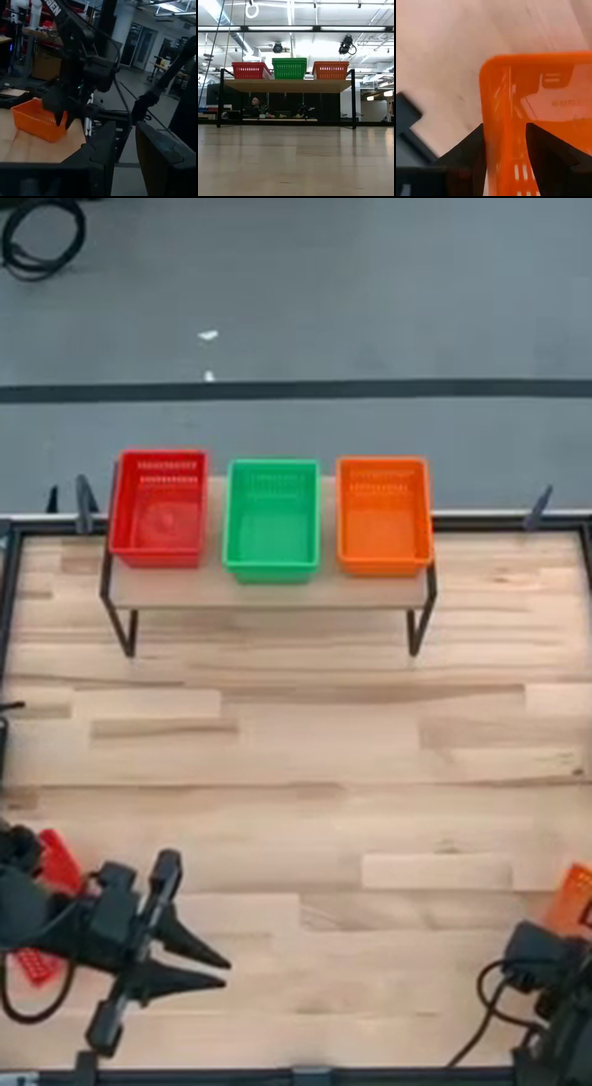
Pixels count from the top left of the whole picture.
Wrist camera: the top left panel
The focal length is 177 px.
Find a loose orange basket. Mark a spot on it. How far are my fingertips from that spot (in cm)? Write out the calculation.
Where the fingertips would meet: at (128, 130), depth ≈ 11.0 cm
Loose orange basket: at (36, 122), depth ≈ 49.4 cm
Forward = object depth - fingertip depth = 49.4 - 11.0 = 38.4 cm
Right of the fingertips ≈ -22.1 cm
Down from the fingertips ≈ 4.5 cm
Straight-line distance = √(forward² + right² + down²) = √(38.4² + (-22.1)² + 4.5²) = 44.5 cm
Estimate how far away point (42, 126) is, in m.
0.49
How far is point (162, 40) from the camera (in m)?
5.22
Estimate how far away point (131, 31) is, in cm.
520.2
